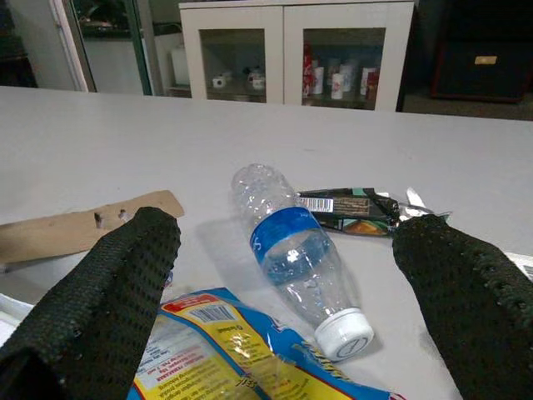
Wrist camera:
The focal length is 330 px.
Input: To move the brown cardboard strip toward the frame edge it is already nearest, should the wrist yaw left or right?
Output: right
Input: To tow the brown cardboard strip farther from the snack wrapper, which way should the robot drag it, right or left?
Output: left
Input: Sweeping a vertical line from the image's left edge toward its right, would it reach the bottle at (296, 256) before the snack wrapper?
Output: no
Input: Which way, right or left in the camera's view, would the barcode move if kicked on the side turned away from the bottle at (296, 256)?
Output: right
